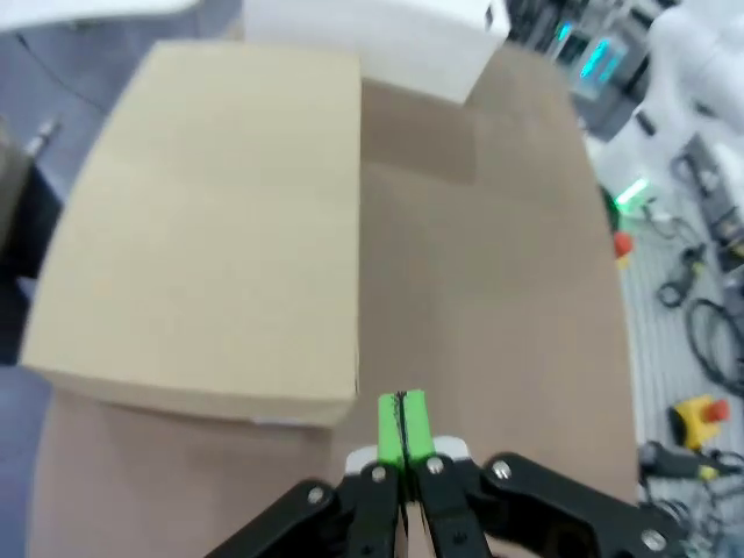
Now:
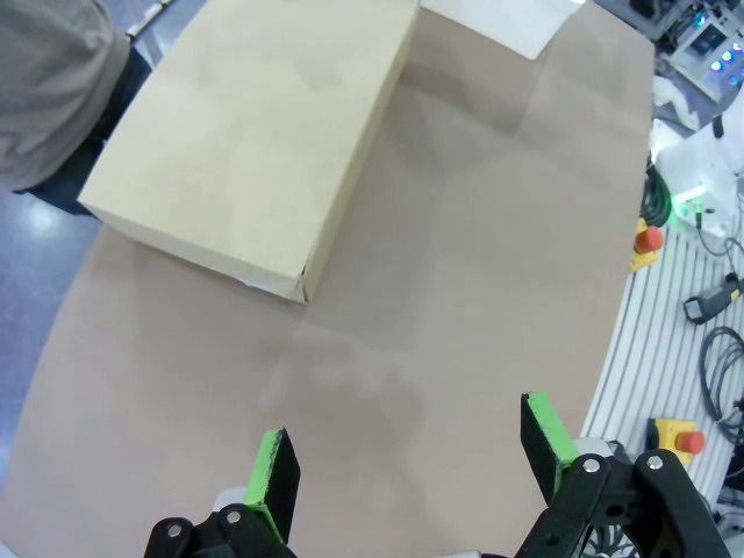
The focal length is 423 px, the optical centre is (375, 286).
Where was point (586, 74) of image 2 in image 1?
[512, 106]
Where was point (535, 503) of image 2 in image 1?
hidden
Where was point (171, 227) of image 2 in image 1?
[166, 378]
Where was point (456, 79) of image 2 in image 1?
[399, 141]
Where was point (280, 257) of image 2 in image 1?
[322, 380]
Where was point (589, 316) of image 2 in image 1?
[603, 336]
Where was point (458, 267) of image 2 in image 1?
[473, 333]
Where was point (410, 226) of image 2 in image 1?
[411, 304]
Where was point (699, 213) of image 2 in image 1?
[643, 205]
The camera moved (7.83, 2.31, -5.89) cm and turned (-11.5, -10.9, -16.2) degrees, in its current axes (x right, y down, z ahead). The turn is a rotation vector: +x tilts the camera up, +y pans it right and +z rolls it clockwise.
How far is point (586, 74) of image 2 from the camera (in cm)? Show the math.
Same point in image 1: (512, 106)
Lens distortion: too large to triangulate
Depth ≈ 54.5 cm
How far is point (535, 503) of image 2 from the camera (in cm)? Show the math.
Same point in image 1: hidden, so can't triangulate
Depth ≈ 41.3 cm
